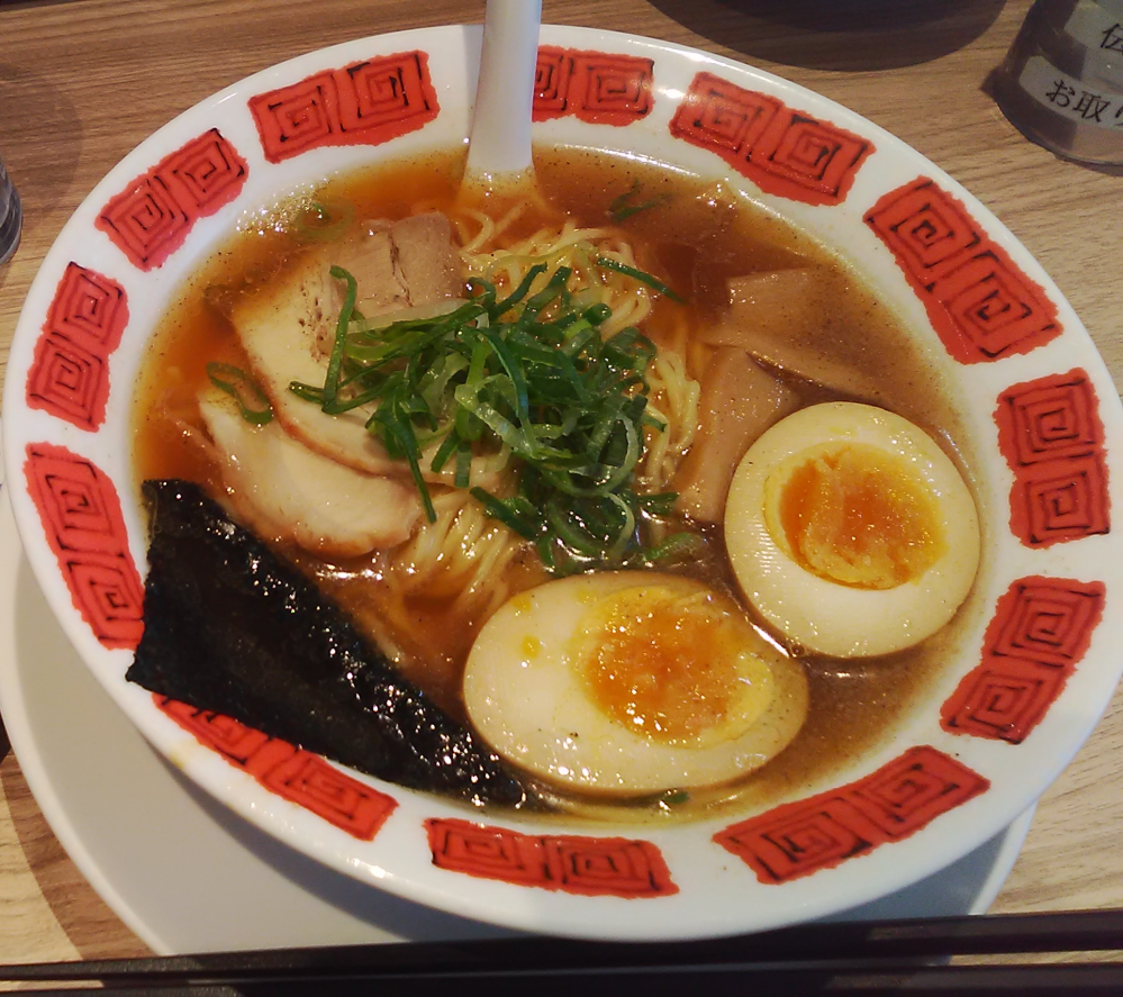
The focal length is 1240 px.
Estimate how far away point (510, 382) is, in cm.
21.5
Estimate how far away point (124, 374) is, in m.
0.22
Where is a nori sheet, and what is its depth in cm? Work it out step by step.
Position in the image: (291, 658)
Edge pixels: (150, 556), (537, 806)
Span in pixels = √((537 − 150)² + (806 − 556)²) = 461 px
Real span ≈ 7.4 cm
Depth = focal length × real span ÷ span in pixels = 1240 × 7.4 ÷ 461 = 19.9 cm
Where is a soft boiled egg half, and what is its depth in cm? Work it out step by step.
Position in the image: (630, 686)
Edge pixels: (468, 669), (805, 699)
Span in pixels = √((805 − 468)² + (699 − 669)²) = 338 px
Real span ≈ 5.6 cm
Depth = focal length × real span ÷ span in pixels = 1240 × 5.6 ÷ 338 = 20.5 cm
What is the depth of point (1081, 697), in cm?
18.6
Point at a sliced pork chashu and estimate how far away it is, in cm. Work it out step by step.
Position in the image: (314, 315)
Edge pixels: (280, 423), (417, 216)
Span in pixels = √((417 − 280)² + (423 − 216)²) = 248 px
Real span ≈ 4.7 cm
Depth = focal length × real span ÷ span in pixels = 1240 × 4.7 ÷ 248 = 23.5 cm
